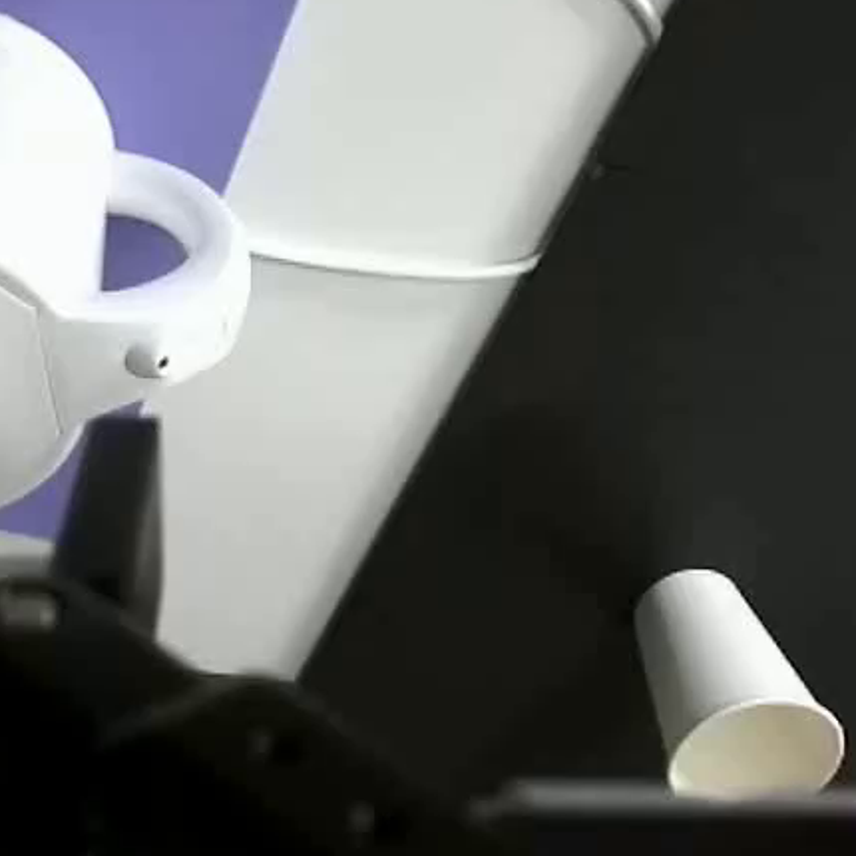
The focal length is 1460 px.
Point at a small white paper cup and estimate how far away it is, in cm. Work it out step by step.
Pixel: (715, 675)
Opposite edges: (652, 702), (796, 671)
Size in the image = √((796 - 652)² + (702 - 671)²) = 147 px
Actual size ≈ 7.2 cm
Depth = focal length × actual size / size in the image = 1460 × 7.2 / 147 = 71.5 cm
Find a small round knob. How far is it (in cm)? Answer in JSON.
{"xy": [144, 359], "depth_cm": 49.3}
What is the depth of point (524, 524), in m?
0.772
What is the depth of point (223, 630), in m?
0.803
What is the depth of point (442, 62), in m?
0.631
